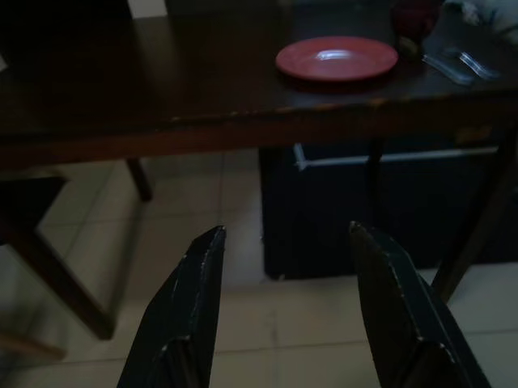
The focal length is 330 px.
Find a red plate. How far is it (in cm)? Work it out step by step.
Pixel: (329, 58)
Opposite edges: (276, 59), (397, 59)
Apparent size = 397 - 276 = 121 px
True size ≈ 19.2 cm
Depth = focal length × true size / apparent size = 330 × 19.2 / 121 = 52.4 cm
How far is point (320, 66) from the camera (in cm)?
53.4
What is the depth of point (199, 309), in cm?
7.2
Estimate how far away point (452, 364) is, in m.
0.061
